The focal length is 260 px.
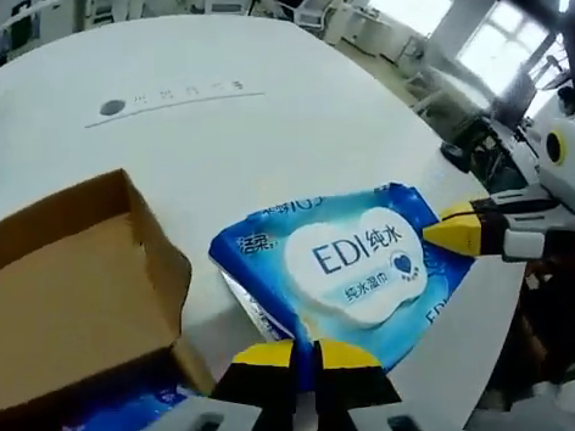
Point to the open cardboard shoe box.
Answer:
[52,306]

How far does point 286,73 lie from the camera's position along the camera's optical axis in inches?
18.91

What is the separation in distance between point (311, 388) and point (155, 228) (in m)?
0.11

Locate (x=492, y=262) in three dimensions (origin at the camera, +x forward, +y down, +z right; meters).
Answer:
(0.352, 0.084, 0.371)

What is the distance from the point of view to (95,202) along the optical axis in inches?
6.90

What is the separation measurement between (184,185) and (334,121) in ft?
0.93

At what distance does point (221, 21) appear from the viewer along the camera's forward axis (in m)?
0.62

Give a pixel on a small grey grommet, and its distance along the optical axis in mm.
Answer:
(112, 107), 286 mm

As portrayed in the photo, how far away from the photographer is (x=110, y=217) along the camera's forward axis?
0.618 ft

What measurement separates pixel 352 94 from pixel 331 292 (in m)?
0.52

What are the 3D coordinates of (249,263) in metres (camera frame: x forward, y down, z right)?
(0.120, 0.023, -0.018)

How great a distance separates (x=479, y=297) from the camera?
0.954ft

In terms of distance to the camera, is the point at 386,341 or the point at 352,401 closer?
the point at 352,401

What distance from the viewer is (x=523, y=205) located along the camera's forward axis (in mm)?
141

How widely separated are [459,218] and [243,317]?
0.612 ft

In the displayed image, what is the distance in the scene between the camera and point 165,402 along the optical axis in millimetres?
108

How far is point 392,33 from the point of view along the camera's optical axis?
3.26 metres

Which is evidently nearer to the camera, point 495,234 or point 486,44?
point 495,234

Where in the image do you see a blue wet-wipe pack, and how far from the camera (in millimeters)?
(357, 269), 136 millimeters

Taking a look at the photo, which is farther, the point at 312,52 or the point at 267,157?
the point at 312,52
